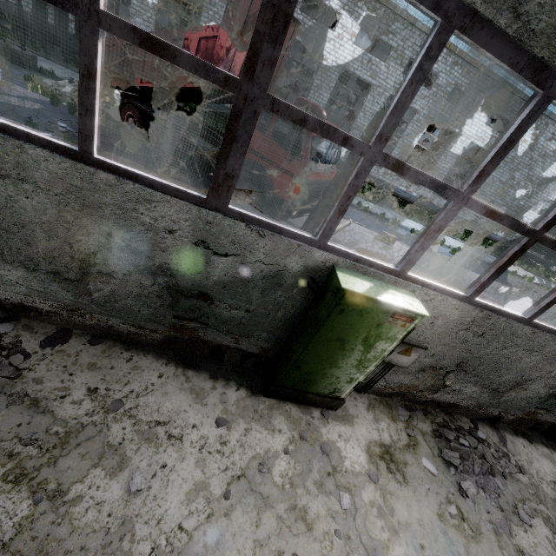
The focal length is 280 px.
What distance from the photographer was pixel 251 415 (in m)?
4.28

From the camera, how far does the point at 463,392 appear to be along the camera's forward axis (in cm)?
574

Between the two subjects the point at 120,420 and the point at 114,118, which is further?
the point at 114,118

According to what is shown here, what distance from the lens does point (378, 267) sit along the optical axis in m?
3.81

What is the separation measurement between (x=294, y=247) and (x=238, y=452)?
2888 millimetres

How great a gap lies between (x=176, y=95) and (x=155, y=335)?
11.0m

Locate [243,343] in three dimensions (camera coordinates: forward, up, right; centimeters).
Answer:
(455, -107, -56)

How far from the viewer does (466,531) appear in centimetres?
424

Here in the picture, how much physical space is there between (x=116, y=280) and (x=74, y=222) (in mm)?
854

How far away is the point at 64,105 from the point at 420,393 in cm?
1579

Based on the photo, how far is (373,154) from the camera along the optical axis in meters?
2.94

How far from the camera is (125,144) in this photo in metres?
10.5

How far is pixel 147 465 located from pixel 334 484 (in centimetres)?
256

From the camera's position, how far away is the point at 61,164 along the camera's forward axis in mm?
2826

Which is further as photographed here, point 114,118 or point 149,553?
point 114,118

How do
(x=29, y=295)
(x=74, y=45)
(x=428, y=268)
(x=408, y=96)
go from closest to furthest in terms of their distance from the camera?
(x=408, y=96)
(x=29, y=295)
(x=428, y=268)
(x=74, y=45)

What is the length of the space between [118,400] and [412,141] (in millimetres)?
28920

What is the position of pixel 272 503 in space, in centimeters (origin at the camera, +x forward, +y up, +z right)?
(351, -284, -7)

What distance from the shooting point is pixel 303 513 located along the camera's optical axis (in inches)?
140

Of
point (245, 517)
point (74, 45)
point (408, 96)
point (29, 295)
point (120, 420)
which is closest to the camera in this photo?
point (408, 96)

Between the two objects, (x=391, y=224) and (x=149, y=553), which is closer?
(x=149, y=553)

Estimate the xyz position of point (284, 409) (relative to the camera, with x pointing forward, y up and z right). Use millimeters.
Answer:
(4586, -2171, 107)

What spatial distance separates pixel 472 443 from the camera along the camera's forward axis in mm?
5363
